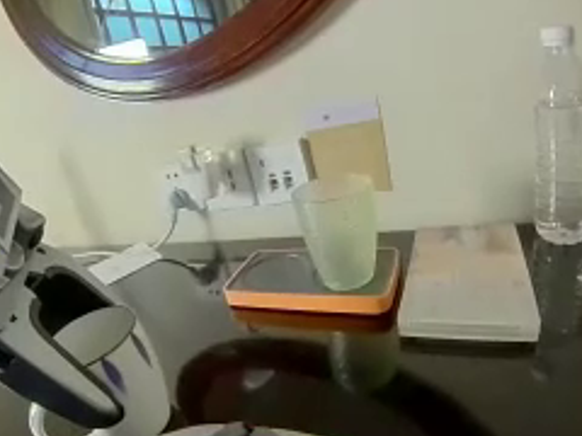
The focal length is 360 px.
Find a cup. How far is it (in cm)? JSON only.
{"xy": [335, 214], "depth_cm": 31.1}
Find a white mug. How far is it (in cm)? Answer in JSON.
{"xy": [132, 369], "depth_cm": 23.3}
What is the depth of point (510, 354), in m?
0.236
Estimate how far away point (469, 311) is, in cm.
27.5
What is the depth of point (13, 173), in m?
0.843
